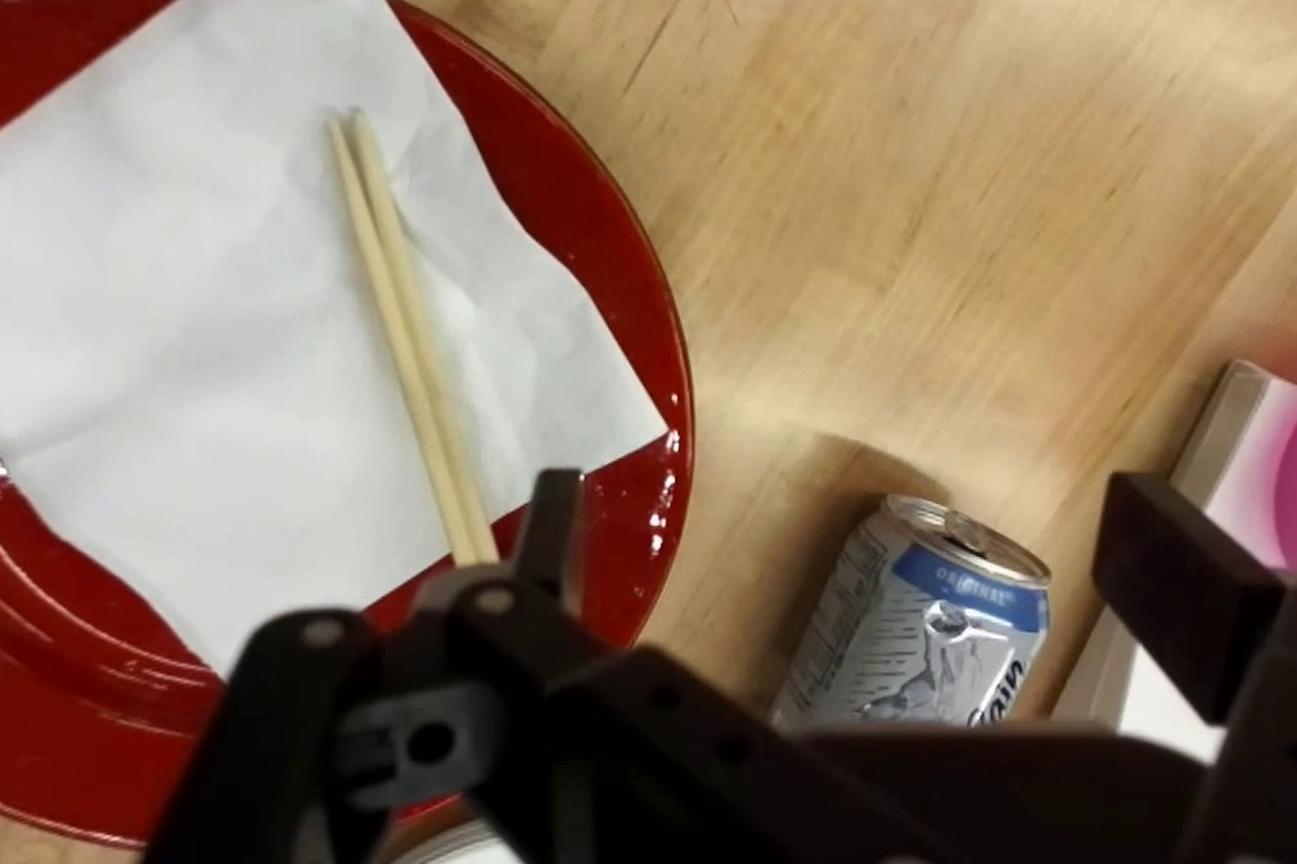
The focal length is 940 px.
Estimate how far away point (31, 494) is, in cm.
26.4
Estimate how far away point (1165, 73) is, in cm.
29.8
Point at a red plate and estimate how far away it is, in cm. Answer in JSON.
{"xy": [32, 692], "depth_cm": 27.3}
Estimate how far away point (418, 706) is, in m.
0.109
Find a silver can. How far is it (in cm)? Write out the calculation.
Position in the image: (923, 640)
Edges: (822, 598), (1019, 686)
Size in pixels = sqrt((1019 - 822)**2 + (686 - 598)**2) = 216 px
True size ~ 6.1 cm
Distance from the camera = focal length * true size / size in pixels = 940 * 6.1 / 216 = 26.5 cm
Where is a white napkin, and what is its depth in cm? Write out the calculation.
Position in the image: (107, 293)
Edges: (58, 90), (398, 585)
Size in pixels = sqrt((398 - 58)**2 + (585 - 90)**2) = 601 px
True size ~ 16.2 cm
Distance from the camera = focal length * true size / size in pixels = 940 * 16.2 / 601 = 25.3 cm
